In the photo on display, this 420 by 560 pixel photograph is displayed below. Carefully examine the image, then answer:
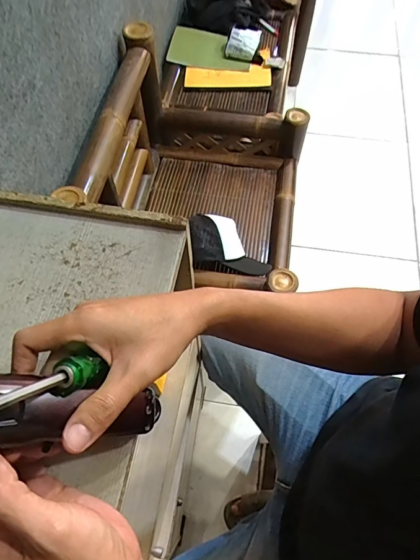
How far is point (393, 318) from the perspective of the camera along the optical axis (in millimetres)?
409

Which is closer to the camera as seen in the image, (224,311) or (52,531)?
(52,531)

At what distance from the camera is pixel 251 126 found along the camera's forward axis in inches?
46.15

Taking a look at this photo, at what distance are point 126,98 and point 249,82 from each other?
646 millimetres

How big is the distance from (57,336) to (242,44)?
4.621ft

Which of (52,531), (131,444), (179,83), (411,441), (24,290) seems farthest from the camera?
(179,83)

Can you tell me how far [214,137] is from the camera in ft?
4.160

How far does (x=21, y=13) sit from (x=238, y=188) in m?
0.708

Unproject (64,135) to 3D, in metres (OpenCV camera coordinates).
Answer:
(-0.298, -0.296, 0.801)

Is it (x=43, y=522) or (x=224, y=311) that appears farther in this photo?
(x=224, y=311)

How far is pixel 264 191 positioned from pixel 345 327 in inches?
32.10

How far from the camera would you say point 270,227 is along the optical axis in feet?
3.712

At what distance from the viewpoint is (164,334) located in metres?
0.295

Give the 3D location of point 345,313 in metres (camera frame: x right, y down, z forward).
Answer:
(0.136, 0.034, 0.391)

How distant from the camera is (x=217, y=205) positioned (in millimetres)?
1187

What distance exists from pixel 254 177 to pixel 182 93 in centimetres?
40.7

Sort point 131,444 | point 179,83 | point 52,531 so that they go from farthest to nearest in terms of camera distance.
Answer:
1. point 179,83
2. point 131,444
3. point 52,531

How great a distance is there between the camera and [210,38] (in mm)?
1356

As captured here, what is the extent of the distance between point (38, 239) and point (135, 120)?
27.76 inches

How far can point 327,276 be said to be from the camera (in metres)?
1.554

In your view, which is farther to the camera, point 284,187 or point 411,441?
point 284,187

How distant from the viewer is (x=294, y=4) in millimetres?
1500

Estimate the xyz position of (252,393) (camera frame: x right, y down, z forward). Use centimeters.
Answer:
(7.7, 20.4, 70.4)
